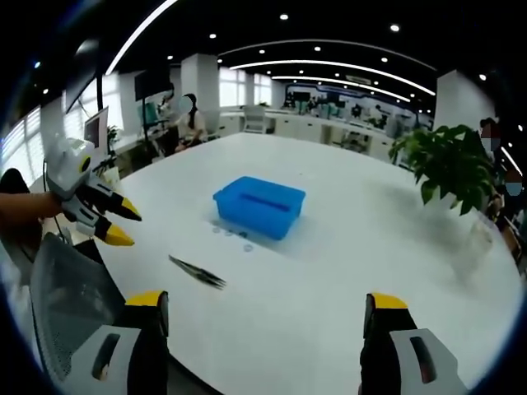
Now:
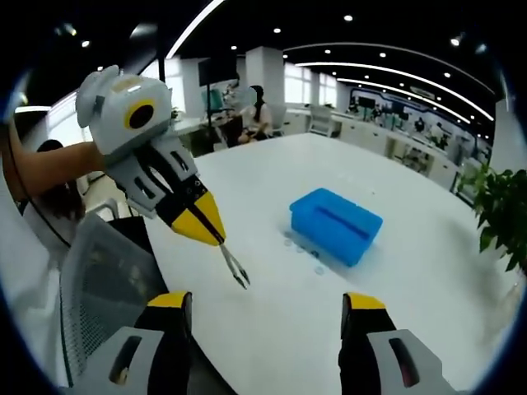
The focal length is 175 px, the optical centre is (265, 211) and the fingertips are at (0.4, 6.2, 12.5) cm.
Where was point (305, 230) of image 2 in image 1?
[232, 216]
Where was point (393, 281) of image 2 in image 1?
[327, 245]
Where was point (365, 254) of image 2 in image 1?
[293, 227]
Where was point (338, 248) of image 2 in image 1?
[263, 225]
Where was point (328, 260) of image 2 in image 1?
[256, 238]
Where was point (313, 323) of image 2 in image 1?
[248, 296]
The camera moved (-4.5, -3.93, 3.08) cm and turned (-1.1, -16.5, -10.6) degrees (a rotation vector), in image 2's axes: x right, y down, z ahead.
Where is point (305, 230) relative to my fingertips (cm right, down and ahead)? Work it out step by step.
Same point in image 1: (232, 216)
Lens distortion: too large to triangulate
Estimated depth ≈ 32.9 cm
Right of the camera ≈ 7.8 cm
Down from the camera ≈ 3.6 cm
From the fingertips = (right, down, depth) − fingertips = (7.8, 3.6, 32.9) − (0.4, 6.2, 12.5) = (7.4, -2.6, 20.4) cm
Would the fingertips close on that exact spot? no
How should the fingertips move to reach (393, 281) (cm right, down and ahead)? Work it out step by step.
Same point in image 1: (327, 245)
Lens distortion: too large to triangulate
Estimated depth ≈ 23.9 cm
Right of the camera ≈ 23.5 cm
Down from the camera ≈ 12.7 cm
From the fingertips = (right, down, depth) − fingertips = (23.5, 12.7, 23.9) − (0.4, 6.2, 12.5) = (23.1, 6.5, 11.4) cm
Would the fingertips close on that exact spot? no
